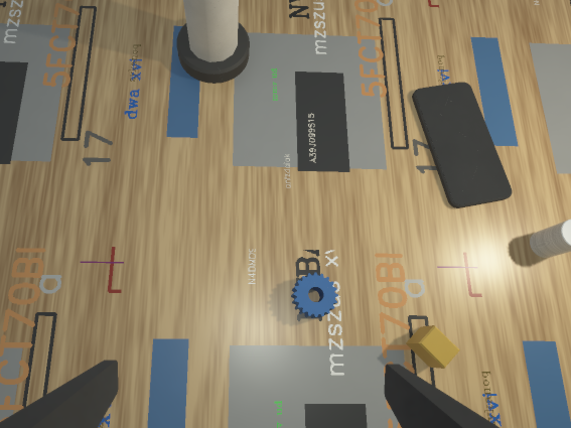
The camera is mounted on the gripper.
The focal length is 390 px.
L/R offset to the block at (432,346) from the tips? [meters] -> Right: 0.18 meters.
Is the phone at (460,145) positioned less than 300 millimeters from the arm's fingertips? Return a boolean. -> False
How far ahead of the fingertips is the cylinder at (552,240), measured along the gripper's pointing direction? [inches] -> 11 inches.
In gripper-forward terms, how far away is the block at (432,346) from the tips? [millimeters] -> 220 millimeters.
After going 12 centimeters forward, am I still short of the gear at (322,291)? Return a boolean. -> True
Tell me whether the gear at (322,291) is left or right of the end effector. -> Right.
